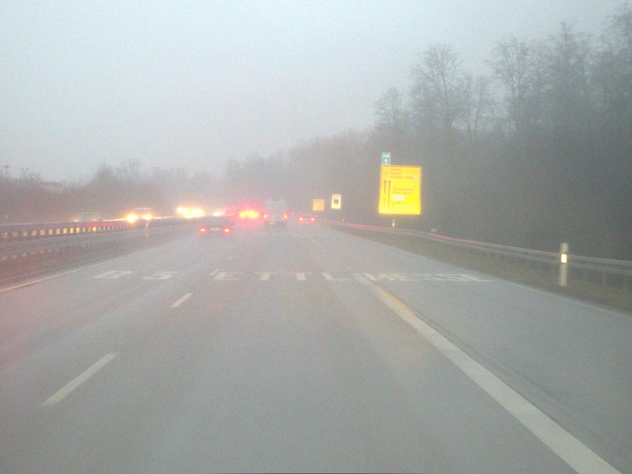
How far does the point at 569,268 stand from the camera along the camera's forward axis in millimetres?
29839

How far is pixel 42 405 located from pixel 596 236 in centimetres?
2072

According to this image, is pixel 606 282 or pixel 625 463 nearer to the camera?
pixel 625 463

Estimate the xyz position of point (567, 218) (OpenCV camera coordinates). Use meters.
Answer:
(5.55, -0.41, 29.90)

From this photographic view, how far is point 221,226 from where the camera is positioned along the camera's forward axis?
68.8m

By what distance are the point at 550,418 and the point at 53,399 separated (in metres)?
3.98

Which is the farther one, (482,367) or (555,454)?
(482,367)

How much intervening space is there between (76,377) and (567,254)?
63.8 ft

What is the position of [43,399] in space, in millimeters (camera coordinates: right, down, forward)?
(-2218, 1315, 11005)

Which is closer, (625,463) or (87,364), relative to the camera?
(625,463)

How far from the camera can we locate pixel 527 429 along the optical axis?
9351 mm

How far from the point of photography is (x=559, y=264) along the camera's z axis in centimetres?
2995

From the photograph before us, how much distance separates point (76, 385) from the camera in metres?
11.8

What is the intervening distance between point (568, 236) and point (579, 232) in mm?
273

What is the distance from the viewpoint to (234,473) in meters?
8.01

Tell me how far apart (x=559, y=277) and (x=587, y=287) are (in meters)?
0.66

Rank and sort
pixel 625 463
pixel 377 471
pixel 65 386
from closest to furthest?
pixel 377 471 → pixel 625 463 → pixel 65 386

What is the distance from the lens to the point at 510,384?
475 inches

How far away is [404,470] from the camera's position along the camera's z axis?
7953mm

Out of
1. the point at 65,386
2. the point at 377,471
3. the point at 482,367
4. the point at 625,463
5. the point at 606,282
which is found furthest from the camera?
the point at 606,282

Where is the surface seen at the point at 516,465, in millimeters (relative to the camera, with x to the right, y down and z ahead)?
(1219, 1383, 8258)

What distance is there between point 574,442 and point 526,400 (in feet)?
6.56

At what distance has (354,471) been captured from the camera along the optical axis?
799 centimetres
